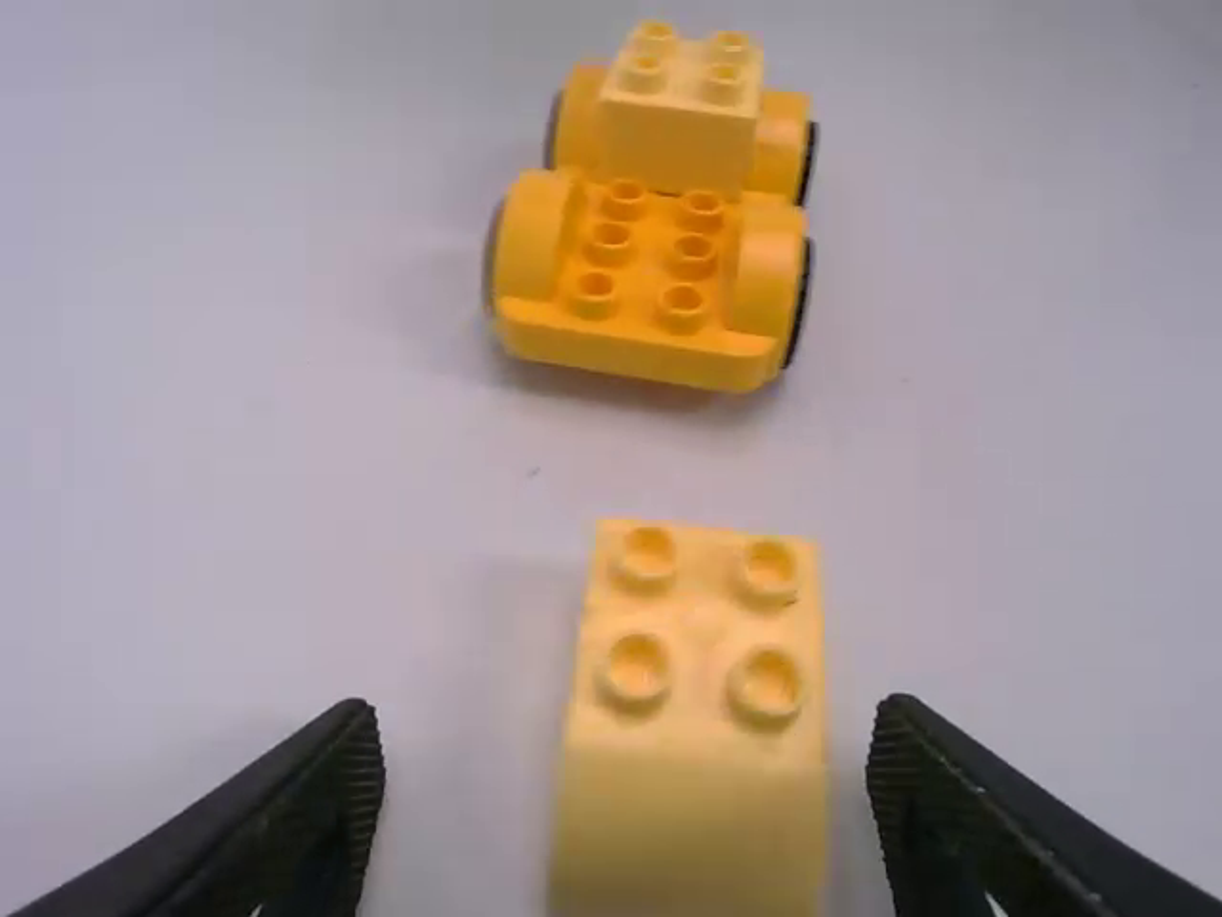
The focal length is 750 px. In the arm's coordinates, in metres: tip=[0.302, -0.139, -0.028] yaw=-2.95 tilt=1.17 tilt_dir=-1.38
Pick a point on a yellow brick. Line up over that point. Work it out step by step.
Yellow brick: at (680, 111)
Going straight down, the gripper lands at: (631, 736)
Error right in the image ≈ 0.011 m
Error up in the image ≈ 0.116 m
Image right, in the arm's axes = (cos(yaw), sin(yaw)) = (cos(-2.95), sin(-2.95)) = (-0.982, -0.190)
Image up, in the arm's axes = (-sin(yaw), cos(yaw)) = (0.190, -0.982)
Move = error right * image right + error up * image up = 0.011 * (-0.982, -0.190) + 0.116 * (0.190, -0.982) = (0.011, -0.116) m
New position = tip + move = (0.302, -0.139) + (0.011, -0.116) = (0.313, -0.255) m
Length of the move = sqrt(0.011^2 + (-0.116)^2) = 0.117 m
Already lined up (within 0.02 m)? 0.117 >= 0.02, so no
